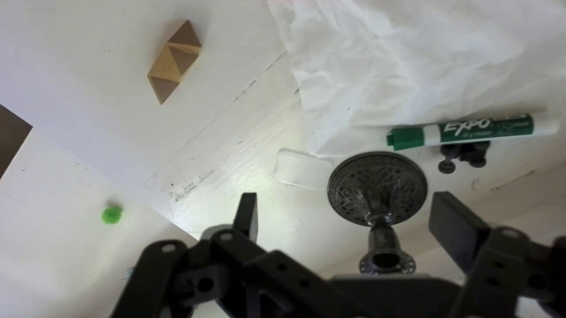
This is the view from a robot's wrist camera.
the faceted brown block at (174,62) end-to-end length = 5.8 cm
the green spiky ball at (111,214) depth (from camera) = 76.8 cm
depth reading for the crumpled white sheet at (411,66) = 23.4 cm
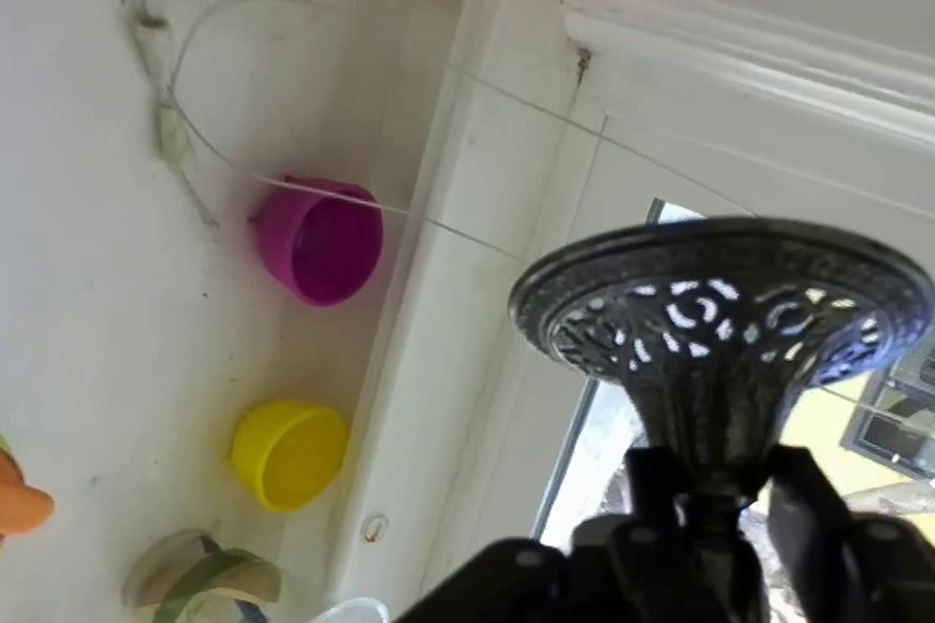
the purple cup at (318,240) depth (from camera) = 39.1 cm
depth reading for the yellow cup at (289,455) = 42.5 cm
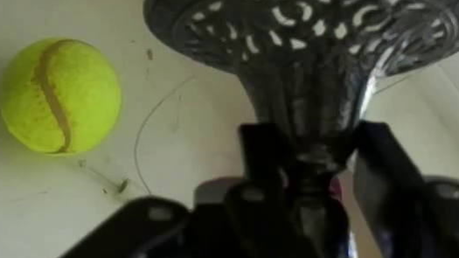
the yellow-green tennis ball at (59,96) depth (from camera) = 32.3 cm
